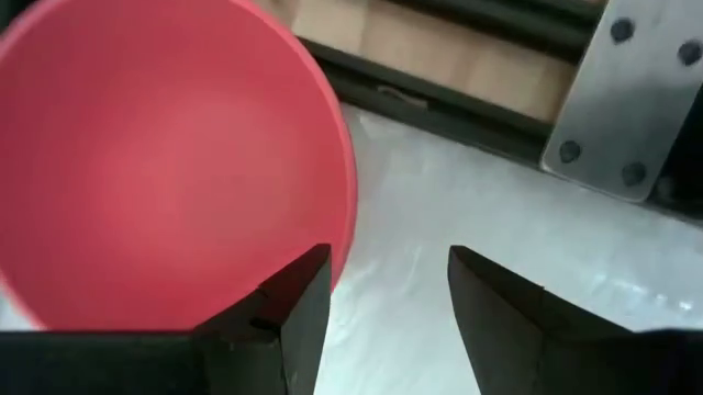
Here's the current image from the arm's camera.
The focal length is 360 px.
How far to go forward till I'm level with the red bowl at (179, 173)?
9.7 cm

Horizontal alignment with the red bowl requires moving which way, left or right?
Left

